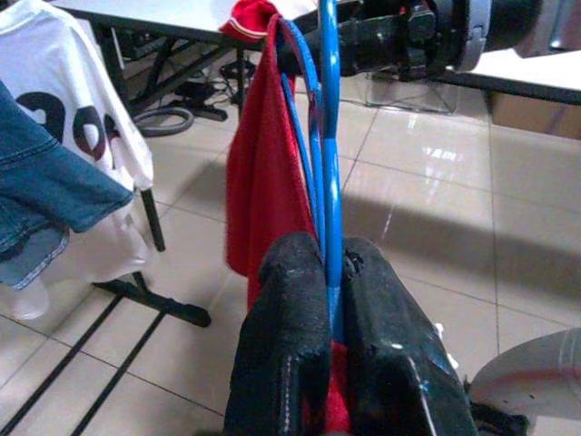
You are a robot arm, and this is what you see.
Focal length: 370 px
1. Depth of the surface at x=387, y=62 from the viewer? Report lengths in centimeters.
About 20.3 cm.
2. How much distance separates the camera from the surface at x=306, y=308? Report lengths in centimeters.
It's 6.4 cm away.
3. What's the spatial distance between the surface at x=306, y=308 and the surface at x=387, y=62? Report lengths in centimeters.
approx 18.0 cm
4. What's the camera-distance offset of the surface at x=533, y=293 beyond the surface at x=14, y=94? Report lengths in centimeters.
Around 52.1 cm deeper.
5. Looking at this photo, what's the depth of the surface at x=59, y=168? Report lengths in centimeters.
About 46.1 cm.
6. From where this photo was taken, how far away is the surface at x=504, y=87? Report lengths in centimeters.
The camera is 50.5 cm from the surface at x=504, y=87.
